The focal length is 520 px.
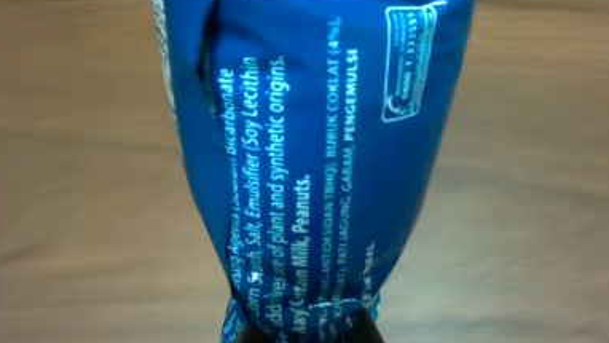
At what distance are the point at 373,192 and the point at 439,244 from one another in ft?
1.011

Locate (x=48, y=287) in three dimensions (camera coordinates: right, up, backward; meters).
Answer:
(-0.181, -0.082, -0.373)

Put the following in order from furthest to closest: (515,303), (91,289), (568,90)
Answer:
(568,90)
(91,289)
(515,303)

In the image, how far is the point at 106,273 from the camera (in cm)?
37.4

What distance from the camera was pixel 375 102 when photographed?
0.064 m

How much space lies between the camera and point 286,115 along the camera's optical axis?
63mm

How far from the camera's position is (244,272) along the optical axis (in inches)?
2.92

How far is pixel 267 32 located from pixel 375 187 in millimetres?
25

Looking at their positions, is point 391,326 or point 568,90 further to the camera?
point 568,90

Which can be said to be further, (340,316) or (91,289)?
(91,289)

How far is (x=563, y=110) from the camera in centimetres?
39.1

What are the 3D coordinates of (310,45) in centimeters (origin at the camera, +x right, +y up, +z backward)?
(0.1, 1.5, -6.0)

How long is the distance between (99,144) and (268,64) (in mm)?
384

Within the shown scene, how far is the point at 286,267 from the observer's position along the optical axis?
7.3 centimetres

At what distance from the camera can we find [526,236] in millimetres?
360

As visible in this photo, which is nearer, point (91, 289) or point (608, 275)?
point (608, 275)

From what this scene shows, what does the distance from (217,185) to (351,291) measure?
25mm

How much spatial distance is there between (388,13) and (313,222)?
29 mm

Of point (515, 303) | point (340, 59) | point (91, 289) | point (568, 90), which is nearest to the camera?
point (340, 59)

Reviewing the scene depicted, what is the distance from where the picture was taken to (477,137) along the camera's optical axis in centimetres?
38.8

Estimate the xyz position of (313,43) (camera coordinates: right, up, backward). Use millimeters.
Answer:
(1, 15, -60)

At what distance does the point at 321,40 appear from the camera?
0.060m

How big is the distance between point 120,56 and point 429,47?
42.2cm
